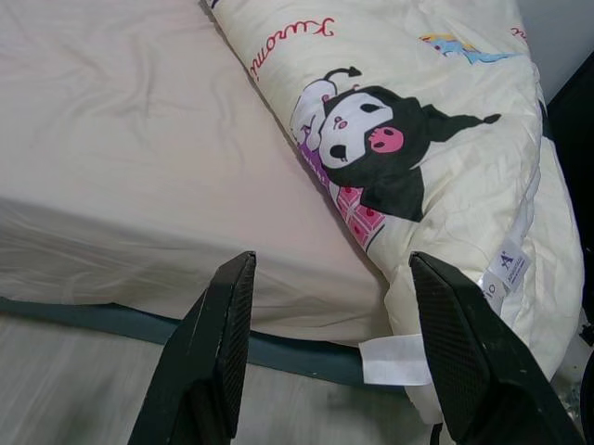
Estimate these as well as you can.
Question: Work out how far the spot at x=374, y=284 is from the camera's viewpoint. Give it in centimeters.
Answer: 42.6 centimeters

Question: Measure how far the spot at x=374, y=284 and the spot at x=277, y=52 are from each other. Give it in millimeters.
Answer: 331 millimeters

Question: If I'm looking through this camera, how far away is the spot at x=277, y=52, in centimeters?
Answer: 51.0 centimeters

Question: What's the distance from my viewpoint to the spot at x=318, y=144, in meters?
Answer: 0.435 meters

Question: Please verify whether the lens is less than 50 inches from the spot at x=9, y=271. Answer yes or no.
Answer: yes

